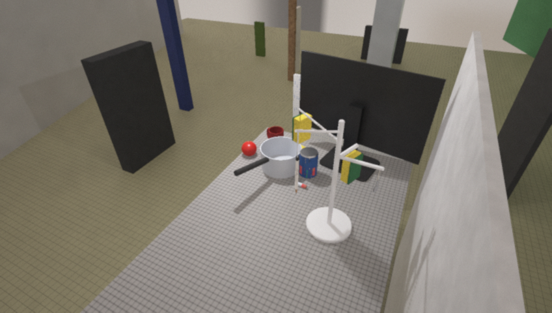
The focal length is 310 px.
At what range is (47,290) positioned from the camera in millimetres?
1536

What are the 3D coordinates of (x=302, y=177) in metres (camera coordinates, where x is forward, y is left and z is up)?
(1.246, -0.107, -0.083)

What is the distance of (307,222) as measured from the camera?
103.5 centimetres

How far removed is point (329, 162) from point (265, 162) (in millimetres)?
296

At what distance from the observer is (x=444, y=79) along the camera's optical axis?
937mm

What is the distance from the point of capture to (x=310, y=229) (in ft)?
3.32

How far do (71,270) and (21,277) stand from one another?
241mm

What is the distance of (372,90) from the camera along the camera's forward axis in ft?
3.60

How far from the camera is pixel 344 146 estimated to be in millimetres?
1256

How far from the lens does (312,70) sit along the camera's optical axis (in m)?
1.21

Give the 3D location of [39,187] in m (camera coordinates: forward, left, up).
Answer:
(2.174, 1.672, -0.218)

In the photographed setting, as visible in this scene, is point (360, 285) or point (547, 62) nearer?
point (360, 285)

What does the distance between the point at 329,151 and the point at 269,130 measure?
284 mm

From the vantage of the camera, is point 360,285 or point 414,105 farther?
point 414,105

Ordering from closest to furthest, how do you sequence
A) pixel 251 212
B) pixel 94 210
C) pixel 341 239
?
pixel 341 239 < pixel 251 212 < pixel 94 210

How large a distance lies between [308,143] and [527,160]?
1324mm

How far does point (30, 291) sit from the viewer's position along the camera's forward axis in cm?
153.1
